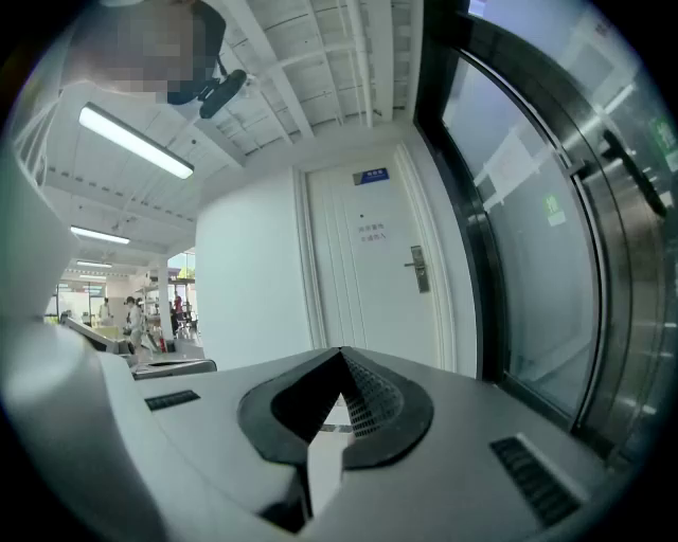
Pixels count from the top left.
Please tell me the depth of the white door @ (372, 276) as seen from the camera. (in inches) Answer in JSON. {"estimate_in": 44.2}
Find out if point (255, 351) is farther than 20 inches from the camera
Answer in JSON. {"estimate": true}
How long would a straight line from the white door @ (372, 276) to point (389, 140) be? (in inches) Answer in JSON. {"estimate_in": 48.1}
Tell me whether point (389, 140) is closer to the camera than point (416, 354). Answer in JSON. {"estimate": false}
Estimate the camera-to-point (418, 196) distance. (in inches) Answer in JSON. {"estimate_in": 41.6}
